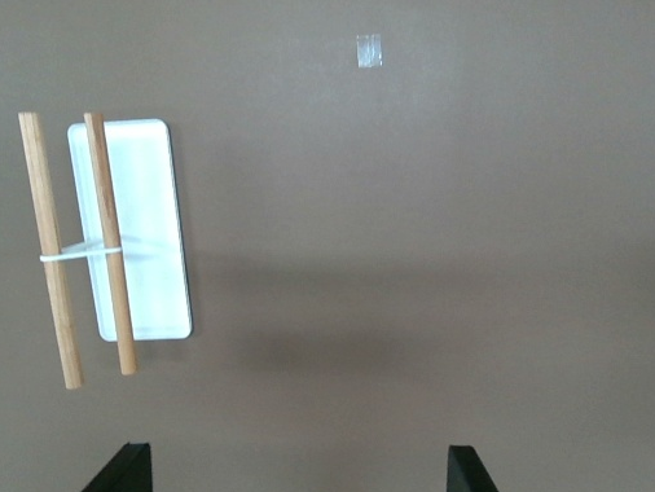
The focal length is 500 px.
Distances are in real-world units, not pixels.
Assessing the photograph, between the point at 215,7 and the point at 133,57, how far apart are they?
0.323 ft

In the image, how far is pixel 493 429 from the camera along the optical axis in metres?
0.58

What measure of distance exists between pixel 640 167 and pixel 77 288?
625mm

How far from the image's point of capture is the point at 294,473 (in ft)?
1.97

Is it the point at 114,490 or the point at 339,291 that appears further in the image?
the point at 339,291

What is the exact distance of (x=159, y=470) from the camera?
1.995 feet

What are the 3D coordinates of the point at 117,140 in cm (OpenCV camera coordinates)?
(-22.1, -11.0, 53.2)

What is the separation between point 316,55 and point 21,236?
380 millimetres

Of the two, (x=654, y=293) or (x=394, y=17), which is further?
(x=654, y=293)

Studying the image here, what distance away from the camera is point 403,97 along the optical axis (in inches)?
20.28

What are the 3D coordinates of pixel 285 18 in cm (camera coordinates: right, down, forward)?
(-4.2, -22.6, 50.7)

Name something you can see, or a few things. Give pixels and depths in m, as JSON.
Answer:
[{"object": "white tray", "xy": [145, 227], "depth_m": 0.549}]

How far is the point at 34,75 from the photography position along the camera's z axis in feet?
1.74

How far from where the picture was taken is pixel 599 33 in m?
0.49

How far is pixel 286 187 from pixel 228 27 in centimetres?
16.8

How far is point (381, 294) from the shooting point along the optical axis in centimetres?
55.4

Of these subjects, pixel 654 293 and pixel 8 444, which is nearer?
pixel 654 293

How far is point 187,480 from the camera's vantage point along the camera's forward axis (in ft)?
2.00
